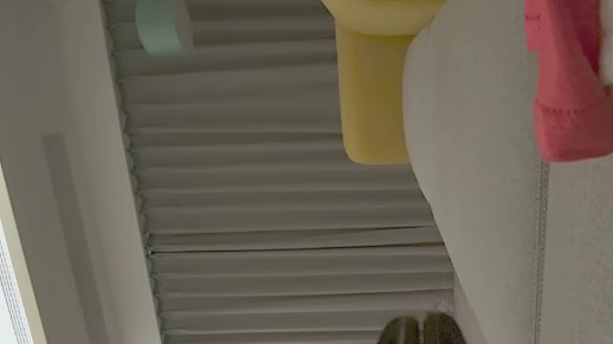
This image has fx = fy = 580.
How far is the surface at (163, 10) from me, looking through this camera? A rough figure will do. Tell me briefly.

Close to 324 cm.

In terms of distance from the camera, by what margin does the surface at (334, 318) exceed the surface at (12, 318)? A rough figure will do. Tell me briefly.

Roughly 101 cm farther from the camera.

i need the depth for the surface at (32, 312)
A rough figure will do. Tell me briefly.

About 302 cm from the camera.

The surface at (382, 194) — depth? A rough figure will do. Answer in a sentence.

The depth is 383 cm.

